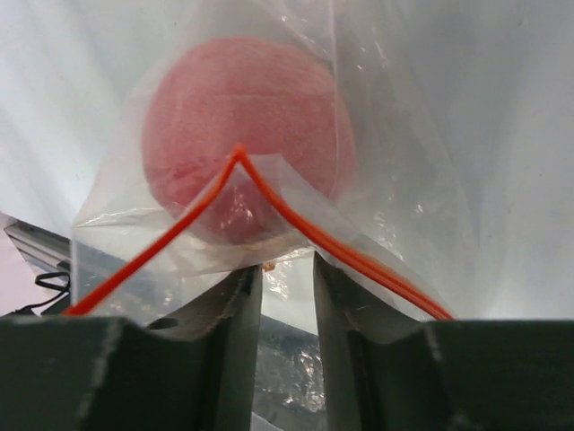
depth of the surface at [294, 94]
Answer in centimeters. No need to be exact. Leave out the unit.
13
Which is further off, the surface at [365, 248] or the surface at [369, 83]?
surface at [365, 248]
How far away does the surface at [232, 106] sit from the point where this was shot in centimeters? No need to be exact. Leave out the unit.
13
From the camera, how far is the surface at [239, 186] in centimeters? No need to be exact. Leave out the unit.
12
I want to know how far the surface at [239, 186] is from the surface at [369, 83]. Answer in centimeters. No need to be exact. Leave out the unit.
6
